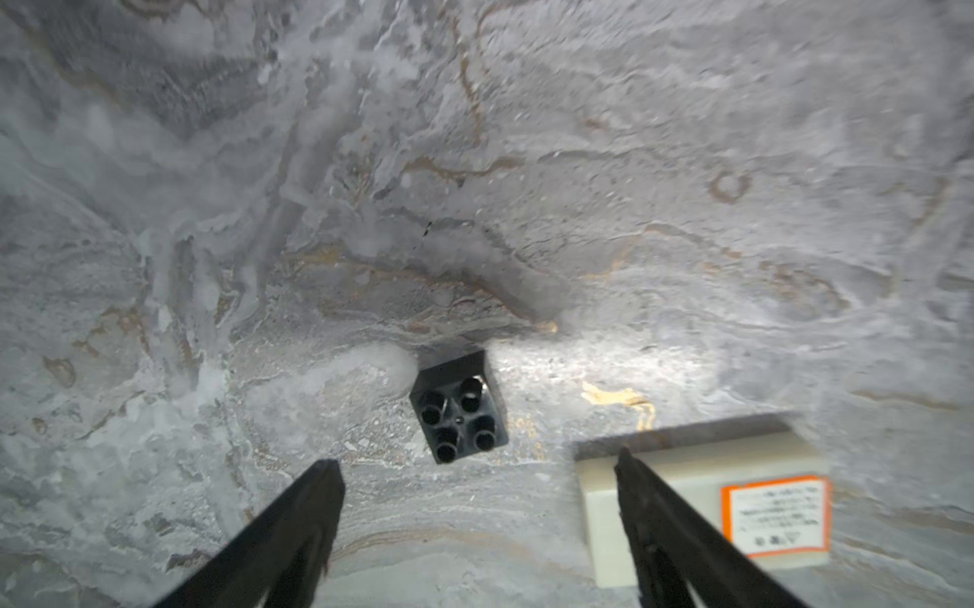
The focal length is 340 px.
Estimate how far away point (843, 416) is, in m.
0.150
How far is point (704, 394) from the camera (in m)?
0.150
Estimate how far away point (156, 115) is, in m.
0.135
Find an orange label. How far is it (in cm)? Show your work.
Location: (779, 511)
Edge pixels: (723, 519), (830, 512)
Size in the image = sqrt((830 - 723)^2 + (519 - 512)^2) = 107 px
Physical size: about 4.2 cm
Distance = focal length * physical size / size in the image = 340 * 4.2 / 107 = 13.3 cm
